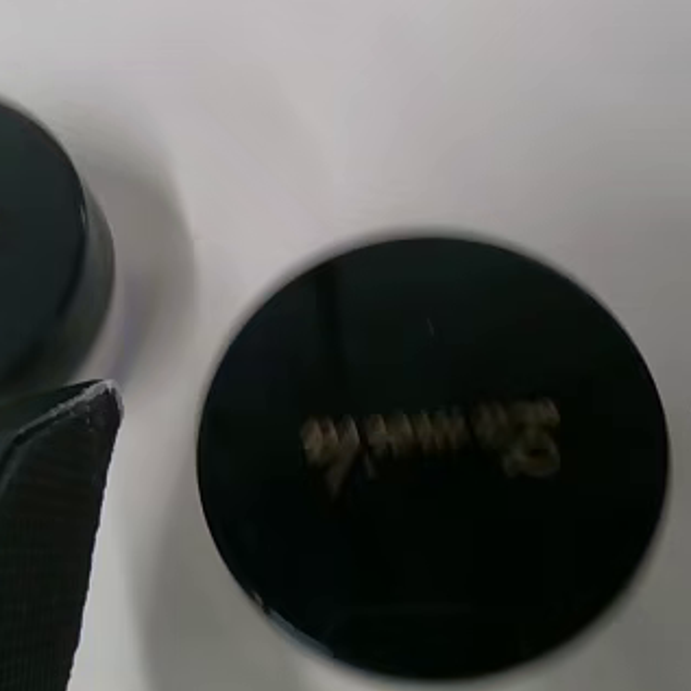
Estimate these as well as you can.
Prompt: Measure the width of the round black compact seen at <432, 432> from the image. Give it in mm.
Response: 49 mm

